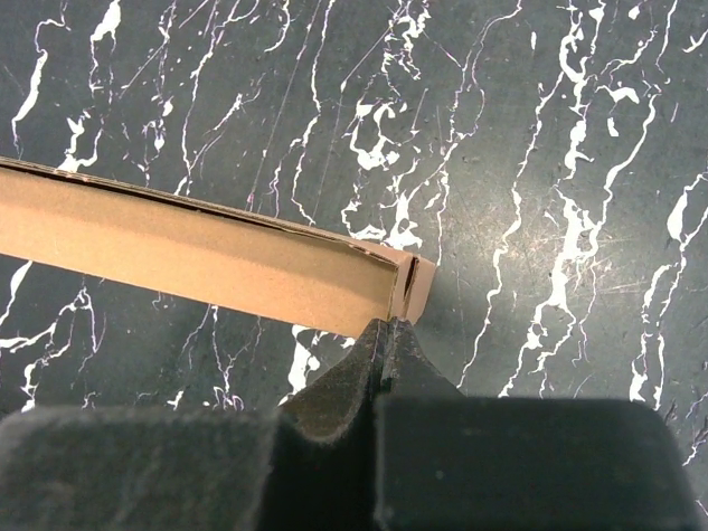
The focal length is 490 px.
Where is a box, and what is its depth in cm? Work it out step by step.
Position in the image: (161, 242)
Edges: (167, 293), (189, 199)
Apparent span = √((189 − 167)² + (293 − 199)²) = 97 px
Physical span ≈ 3.3 cm
Depth = focal length × physical span ÷ apparent span = 490 × 3.3 ÷ 97 = 16.7 cm
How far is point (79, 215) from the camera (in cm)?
16.3
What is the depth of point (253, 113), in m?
0.297
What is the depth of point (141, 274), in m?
0.164
